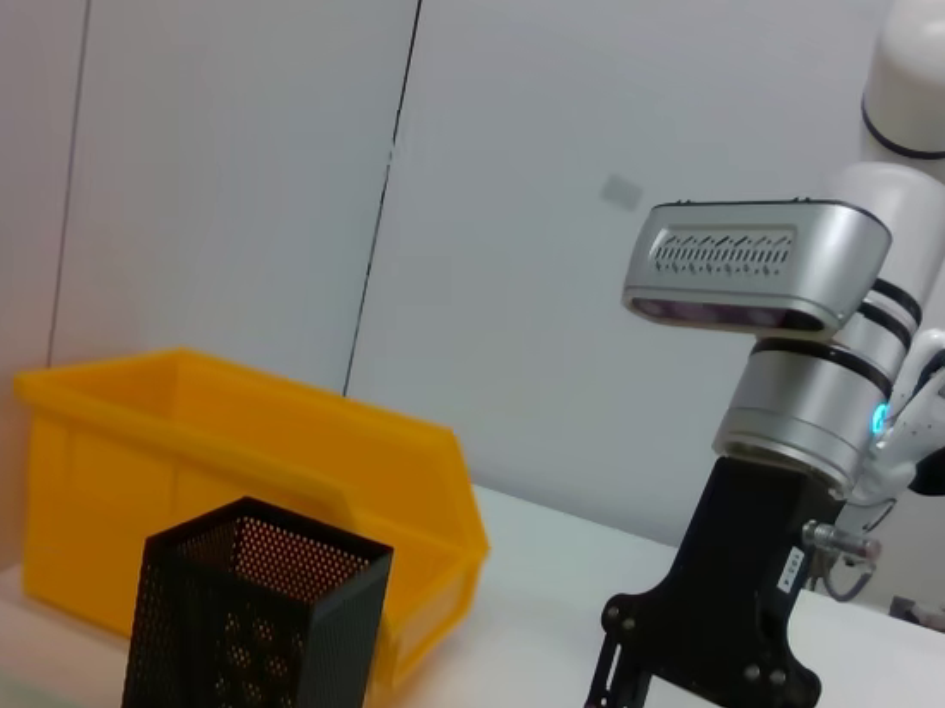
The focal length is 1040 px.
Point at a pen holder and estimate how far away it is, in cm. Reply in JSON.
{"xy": [255, 660], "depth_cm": 36.8}
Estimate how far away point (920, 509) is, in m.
2.20
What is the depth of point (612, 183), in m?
0.83
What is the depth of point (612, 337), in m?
0.86
